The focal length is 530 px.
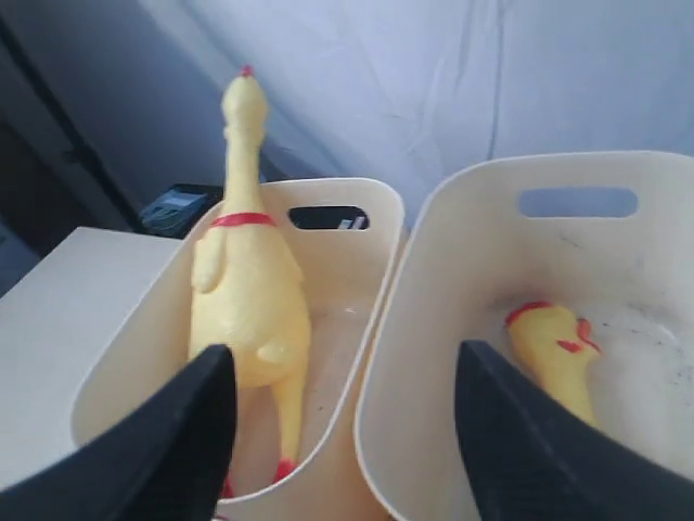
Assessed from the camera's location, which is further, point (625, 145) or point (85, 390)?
point (625, 145)

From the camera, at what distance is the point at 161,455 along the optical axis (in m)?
0.076

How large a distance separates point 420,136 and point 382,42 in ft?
0.360

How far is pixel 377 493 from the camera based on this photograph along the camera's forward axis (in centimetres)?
22.1

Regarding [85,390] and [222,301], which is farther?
[222,301]

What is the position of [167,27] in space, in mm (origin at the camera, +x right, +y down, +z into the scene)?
(-221, -263, 674)

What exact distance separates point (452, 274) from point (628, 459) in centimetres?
30.6

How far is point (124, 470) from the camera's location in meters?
0.071

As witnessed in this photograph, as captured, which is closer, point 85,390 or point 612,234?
point 85,390

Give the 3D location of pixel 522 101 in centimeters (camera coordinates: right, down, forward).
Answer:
(16.1, -12.4, 48.7)

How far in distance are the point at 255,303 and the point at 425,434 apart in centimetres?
13.8

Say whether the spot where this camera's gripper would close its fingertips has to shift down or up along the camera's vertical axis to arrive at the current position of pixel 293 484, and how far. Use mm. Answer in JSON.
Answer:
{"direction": "down", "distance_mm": 82}

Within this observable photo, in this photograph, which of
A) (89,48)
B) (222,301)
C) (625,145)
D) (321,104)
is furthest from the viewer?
(89,48)

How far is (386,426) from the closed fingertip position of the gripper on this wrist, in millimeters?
167

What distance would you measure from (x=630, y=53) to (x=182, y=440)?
0.442 m

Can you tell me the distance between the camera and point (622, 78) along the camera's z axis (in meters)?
0.428

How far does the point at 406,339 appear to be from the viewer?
318 millimetres

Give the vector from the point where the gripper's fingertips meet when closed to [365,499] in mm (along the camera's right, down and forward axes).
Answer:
(11, 119, 195)

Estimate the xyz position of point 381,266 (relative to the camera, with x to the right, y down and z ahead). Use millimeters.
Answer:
(31, 24, 452)

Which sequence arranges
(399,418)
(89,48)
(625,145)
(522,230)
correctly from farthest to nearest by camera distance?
(89,48) → (625,145) → (522,230) → (399,418)

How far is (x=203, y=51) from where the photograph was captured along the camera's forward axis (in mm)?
676

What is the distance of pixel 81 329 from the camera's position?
0.603 metres

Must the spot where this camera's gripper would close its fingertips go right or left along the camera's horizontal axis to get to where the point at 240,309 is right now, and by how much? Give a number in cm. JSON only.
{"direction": "left", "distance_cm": 7.2}

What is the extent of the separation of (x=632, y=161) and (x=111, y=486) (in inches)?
13.98

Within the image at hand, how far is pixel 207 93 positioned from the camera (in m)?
0.742

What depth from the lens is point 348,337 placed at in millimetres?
477

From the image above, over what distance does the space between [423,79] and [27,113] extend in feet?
4.595
